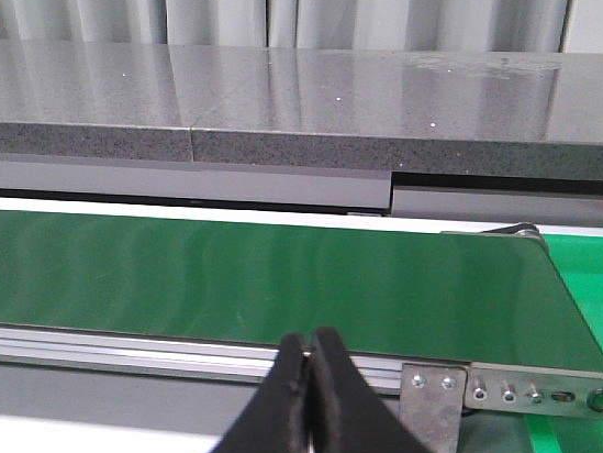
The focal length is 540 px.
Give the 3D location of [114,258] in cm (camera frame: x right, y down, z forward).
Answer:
(-13.4, 2.3, 39.0)

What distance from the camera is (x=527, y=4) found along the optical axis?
1046 millimetres

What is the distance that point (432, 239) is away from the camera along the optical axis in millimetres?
417

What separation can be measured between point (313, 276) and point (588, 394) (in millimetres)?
173

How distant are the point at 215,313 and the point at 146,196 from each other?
1.191 feet

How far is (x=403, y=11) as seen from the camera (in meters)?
1.057

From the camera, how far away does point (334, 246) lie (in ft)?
1.335

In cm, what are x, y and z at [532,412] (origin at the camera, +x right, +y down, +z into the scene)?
(12.2, 9.9, 28.9)

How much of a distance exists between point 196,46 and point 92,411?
0.897 metres

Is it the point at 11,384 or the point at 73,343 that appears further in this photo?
the point at 11,384

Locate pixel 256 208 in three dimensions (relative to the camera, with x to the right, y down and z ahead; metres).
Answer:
(-0.054, -0.022, 0.648)

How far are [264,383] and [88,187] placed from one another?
24.50 inches

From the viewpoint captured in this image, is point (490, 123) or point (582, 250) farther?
point (490, 123)

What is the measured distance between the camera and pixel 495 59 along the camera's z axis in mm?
995

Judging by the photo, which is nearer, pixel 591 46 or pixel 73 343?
pixel 73 343

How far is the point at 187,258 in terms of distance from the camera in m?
0.390

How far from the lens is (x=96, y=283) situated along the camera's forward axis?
0.361 meters

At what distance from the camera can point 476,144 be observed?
56.3 centimetres

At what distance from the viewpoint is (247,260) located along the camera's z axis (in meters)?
0.389

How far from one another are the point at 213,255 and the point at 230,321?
0.083 meters

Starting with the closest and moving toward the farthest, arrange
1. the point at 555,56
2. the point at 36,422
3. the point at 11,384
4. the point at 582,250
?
the point at 36,422
the point at 11,384
the point at 582,250
the point at 555,56

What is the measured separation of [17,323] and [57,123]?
1.166 feet

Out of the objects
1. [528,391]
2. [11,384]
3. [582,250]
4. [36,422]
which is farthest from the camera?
[582,250]
